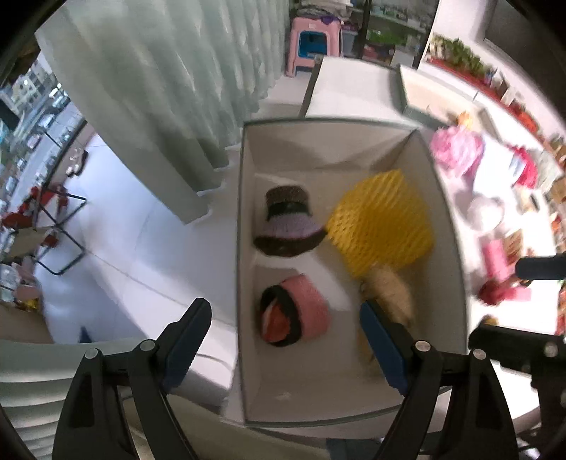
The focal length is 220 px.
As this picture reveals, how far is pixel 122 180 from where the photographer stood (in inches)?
39.51

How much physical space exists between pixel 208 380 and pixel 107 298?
26.00 inches

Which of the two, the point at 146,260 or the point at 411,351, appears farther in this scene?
the point at 146,260

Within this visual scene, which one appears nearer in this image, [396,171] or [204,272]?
[396,171]

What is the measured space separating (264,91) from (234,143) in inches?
16.94

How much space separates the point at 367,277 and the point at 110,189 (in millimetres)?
1439

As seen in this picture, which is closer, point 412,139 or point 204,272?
point 412,139

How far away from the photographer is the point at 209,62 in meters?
0.529

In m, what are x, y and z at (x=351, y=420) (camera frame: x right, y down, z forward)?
(0.050, 0.135, 0.117)

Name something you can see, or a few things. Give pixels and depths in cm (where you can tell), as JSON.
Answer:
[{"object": "pink knitted roll", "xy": [295, 313], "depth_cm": 19.8}, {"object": "yellow foam net", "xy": [384, 221]}, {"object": "open white box", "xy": [449, 226], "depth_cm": 16.8}, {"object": "brown-and-purple knitted hat", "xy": [288, 223], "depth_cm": 22.0}, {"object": "tan cloth", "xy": [391, 295], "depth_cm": 18.7}]

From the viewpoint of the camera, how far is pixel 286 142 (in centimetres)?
23.5

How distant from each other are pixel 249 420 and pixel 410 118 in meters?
0.513

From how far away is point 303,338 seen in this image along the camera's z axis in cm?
20.5

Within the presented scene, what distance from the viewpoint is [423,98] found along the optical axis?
0.349 metres

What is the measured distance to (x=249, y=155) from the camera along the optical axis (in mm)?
228

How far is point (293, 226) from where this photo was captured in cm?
22.0

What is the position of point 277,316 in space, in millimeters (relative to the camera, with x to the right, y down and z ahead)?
(-7, 71, 199)

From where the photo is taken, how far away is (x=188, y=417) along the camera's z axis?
0.447 metres
